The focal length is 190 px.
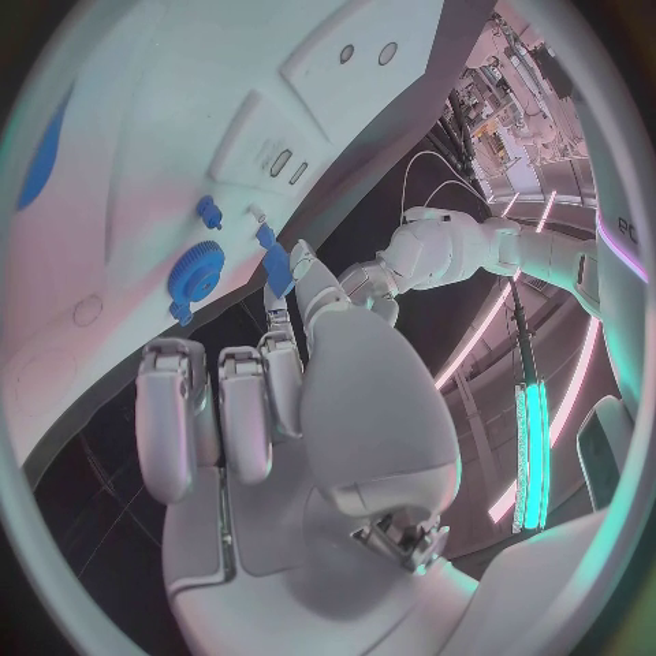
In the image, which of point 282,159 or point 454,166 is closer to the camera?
point 282,159

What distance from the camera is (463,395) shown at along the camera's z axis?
6.859 ft

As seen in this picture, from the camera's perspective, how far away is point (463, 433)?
205.9cm

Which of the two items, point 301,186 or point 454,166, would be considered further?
point 454,166

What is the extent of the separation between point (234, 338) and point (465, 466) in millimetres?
3035

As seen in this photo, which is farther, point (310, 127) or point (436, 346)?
point (436, 346)

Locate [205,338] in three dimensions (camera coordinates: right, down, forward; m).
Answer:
(-0.487, 0.037, 0.678)

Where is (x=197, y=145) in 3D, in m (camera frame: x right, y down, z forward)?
(-0.069, -0.080, 0.068)

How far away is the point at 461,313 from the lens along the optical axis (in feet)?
3.563

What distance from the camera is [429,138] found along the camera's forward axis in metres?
0.452

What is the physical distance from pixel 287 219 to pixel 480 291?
4.914ft

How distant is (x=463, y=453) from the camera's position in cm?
194.4

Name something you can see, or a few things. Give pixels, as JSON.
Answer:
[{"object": "small blue block", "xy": [279, 267]}]

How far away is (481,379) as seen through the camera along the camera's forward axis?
2.248 metres

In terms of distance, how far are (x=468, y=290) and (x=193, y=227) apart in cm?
147.9

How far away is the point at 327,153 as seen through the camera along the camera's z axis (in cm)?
17.6

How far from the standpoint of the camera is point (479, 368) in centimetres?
244.4
